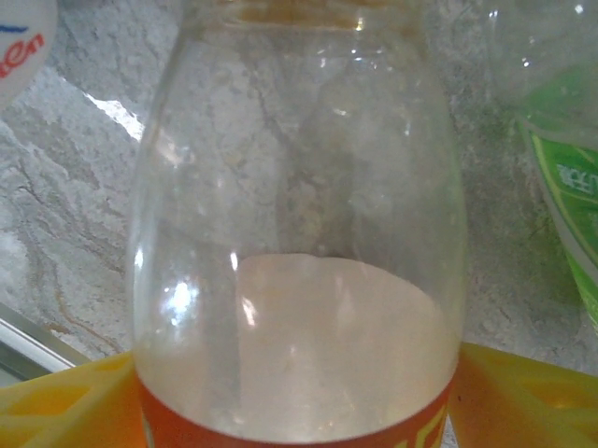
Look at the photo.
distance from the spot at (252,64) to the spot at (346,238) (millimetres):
48
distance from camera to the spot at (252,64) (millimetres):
79
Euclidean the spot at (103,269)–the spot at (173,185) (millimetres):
34
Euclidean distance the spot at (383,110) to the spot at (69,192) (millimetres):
80
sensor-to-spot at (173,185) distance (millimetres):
90
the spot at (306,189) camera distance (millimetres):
91
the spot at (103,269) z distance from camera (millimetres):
101
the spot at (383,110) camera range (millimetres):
83
